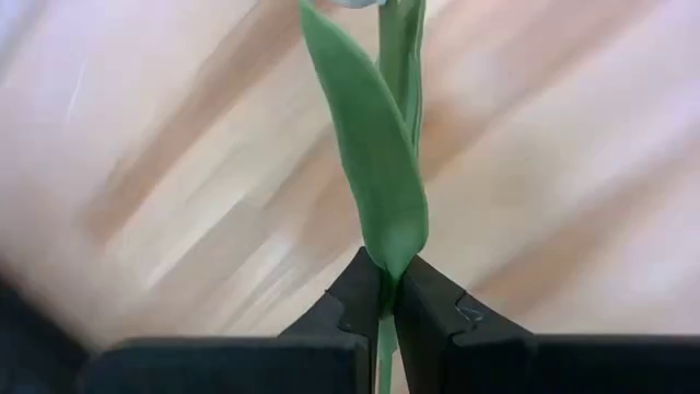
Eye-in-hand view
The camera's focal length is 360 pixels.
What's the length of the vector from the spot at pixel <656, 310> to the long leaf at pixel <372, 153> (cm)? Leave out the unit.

13.4

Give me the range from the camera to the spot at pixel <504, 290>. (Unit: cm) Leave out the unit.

14.1

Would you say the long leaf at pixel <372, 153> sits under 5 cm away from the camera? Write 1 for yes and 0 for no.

0

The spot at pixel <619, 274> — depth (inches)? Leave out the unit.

5.3

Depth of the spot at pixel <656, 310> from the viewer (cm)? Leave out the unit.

13.7

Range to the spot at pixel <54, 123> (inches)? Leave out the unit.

5.4

